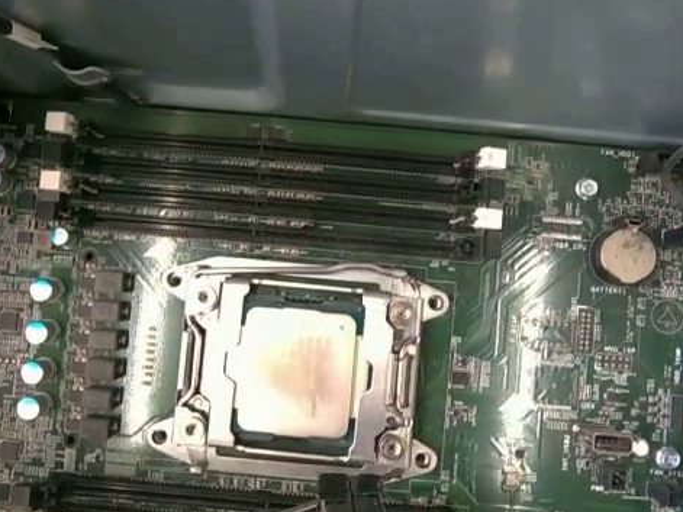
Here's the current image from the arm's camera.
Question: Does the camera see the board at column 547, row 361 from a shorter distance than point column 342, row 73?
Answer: no

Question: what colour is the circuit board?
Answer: green

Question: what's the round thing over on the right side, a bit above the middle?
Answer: a coin cell battery

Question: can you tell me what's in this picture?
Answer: it's a close look from above at the inside of a computer, with a processor in its metal socket frame, empty memory slots and a coin cell battery.

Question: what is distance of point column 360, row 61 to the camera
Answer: approx. 0.168 metres

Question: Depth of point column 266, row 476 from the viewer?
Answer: approx. 0.199 metres

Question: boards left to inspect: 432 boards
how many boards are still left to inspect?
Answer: 432 boards

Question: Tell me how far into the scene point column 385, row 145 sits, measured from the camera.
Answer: approx. 0.210 metres

